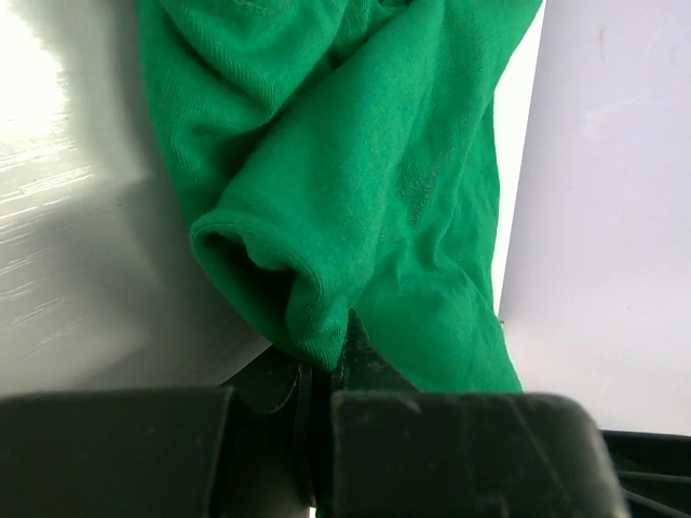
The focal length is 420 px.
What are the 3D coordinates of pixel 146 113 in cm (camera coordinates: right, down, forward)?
(-3.9, -2.9, 8.0)

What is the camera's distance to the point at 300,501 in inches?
2.96

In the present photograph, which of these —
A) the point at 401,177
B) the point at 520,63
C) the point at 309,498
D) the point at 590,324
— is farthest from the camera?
the point at 590,324

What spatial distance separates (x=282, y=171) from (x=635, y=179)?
67.7 cm

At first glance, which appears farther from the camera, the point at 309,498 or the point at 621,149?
the point at 621,149

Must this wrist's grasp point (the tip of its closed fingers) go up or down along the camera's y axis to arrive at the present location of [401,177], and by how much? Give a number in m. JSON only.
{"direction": "up", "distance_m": 0.050}

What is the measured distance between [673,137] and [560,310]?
321mm

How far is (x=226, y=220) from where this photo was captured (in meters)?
0.08

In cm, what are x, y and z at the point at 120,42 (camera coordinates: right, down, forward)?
(-4.0, -3.9, 7.3)

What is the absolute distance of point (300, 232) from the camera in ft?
0.29

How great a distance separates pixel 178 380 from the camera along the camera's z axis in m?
0.10

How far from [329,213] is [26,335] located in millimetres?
60

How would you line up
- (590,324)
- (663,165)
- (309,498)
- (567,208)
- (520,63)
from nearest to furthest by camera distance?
(309,498), (520,63), (663,165), (567,208), (590,324)

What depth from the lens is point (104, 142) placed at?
7.4cm

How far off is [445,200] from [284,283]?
109 mm

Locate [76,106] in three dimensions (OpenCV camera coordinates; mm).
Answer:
(-45, -26, 69)

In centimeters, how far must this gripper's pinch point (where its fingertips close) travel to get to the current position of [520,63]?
43.1

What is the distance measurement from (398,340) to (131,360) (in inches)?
3.78

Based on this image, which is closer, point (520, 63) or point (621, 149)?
point (520, 63)

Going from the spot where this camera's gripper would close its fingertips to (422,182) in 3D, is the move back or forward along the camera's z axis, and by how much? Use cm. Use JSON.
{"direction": "forward", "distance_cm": 2.3}

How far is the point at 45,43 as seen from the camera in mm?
64

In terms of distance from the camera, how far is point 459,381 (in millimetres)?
168

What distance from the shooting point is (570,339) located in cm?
76.9

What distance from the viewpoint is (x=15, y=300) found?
0.07 m

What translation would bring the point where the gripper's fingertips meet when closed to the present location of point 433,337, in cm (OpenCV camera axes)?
(3.9, 1.2, 1.5)

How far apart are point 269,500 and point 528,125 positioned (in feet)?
2.27

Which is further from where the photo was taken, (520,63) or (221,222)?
(520,63)
